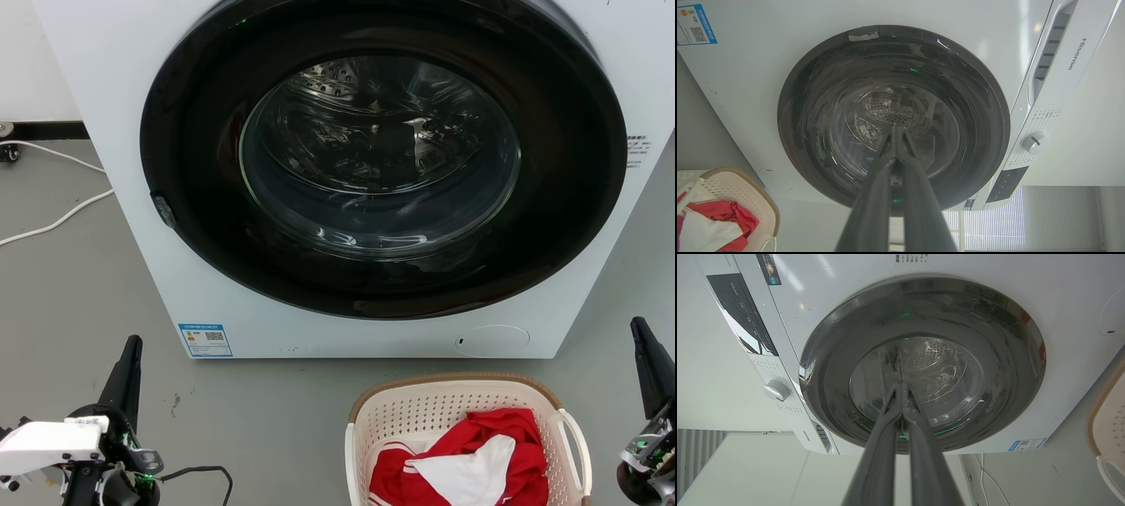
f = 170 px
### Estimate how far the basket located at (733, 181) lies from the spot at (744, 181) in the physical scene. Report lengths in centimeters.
I'd say 2.5 centimetres.

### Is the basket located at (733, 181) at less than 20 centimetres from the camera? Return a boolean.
false

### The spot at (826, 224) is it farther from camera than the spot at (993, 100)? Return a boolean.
true

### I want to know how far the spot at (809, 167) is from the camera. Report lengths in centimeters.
42.2 centimetres or so.

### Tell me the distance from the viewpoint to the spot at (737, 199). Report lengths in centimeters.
Around 42.2 centimetres.

